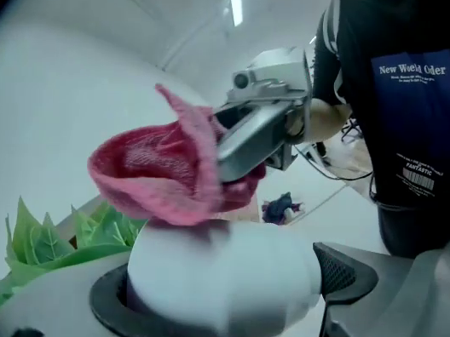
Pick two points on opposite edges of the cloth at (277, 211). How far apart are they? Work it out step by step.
True span ≈ 23.0 cm
Opposite edges: (263, 219), (294, 203)
Apparent span = sqrt((294 - 263)^2 + (219 - 203)^2) = 35 px
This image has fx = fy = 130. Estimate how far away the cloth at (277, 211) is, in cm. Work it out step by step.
Distance from the camera = focal length * true span / apparent span = 130 * 23.0 / 35 = 85.4 cm
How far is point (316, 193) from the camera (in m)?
0.735
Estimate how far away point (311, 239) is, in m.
0.566
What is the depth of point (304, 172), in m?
0.971
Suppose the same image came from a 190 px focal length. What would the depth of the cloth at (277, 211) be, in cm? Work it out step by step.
Distance from the camera = focal length * true span / apparent span = 190 * 23.0 / 35 = 124.9 cm
